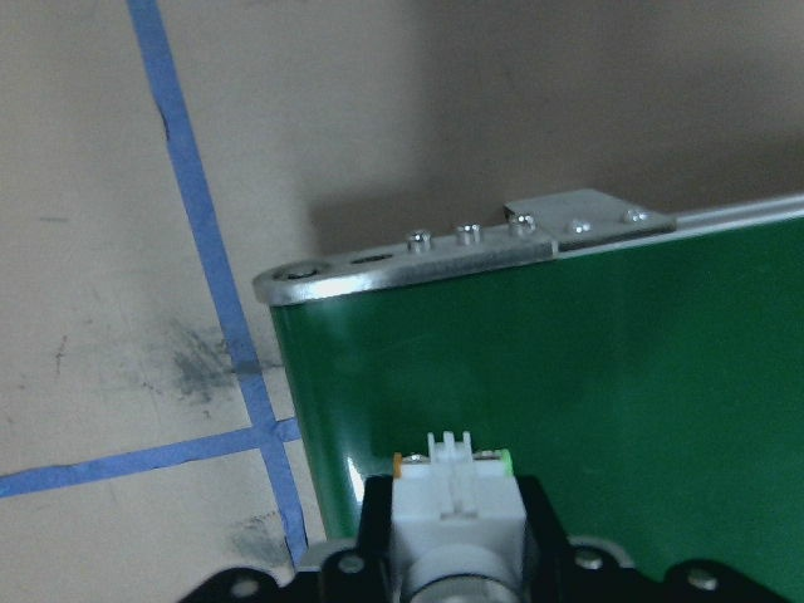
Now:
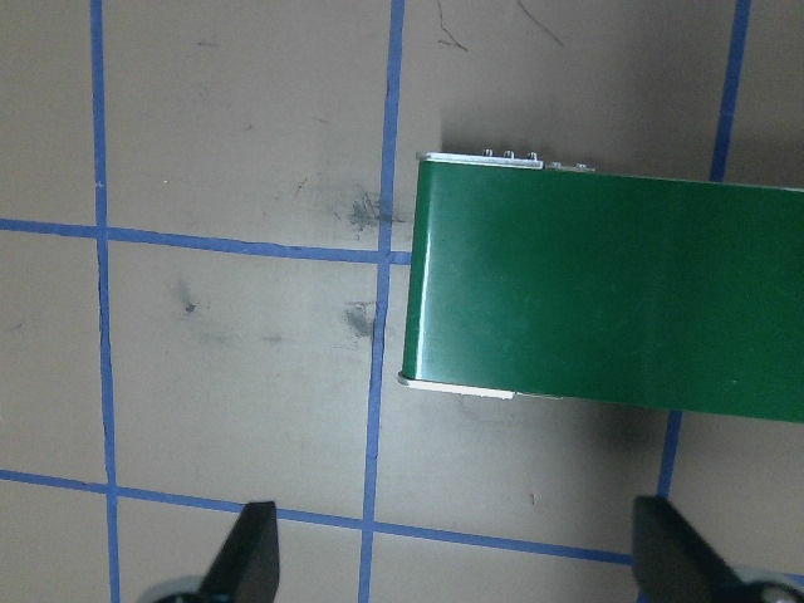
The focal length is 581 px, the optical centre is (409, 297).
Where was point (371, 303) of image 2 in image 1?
[270, 514]
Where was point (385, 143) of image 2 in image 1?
[197, 232]
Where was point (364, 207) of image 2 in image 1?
[200, 359]
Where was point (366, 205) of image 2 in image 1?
[200, 354]
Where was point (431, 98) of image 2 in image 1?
[261, 119]
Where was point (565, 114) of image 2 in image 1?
[541, 86]
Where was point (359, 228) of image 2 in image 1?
[203, 397]
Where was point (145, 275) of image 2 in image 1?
out of view
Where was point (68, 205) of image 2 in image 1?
out of view
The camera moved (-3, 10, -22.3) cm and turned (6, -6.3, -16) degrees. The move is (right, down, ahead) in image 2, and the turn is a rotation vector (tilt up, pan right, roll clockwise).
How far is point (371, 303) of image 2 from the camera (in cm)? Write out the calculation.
In image 1: (270, 514)
Lens distortion: small
Without the rotation = (270, 514) rotated by (-6, 6.3, 16) degrees = (268, 539)
Parallax in y = 539 - 303 = 236 px
Pixels from centre = 539 - 297 = 242 px
Depth = (focal length * move down - pixels from centre * move ahead) / parallax = (581 * 10 - 242 * (-22.3)) / 236 = (5810 - (-5396.6)) / 236 = 11206.6 / 236 = 47.5 cm
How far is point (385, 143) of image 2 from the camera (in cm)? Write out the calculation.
In image 1: (197, 232)
Lens distortion: small
Without the rotation = (197, 232) rotated by (-6, 6.3, 16) degrees = (284, 249)
Parallax in y = 249 - 143 = 106 px
Pixels from centre = 249 - 297 = -48 px
Depth = (focal length * move down - pixels from centre * move ahead) / parallax = (581 * 10 - (-48) * (-22.3)) / 106 = (5810 - 1070.4) / 106 = 4739.6 / 106 = 44.7 cm
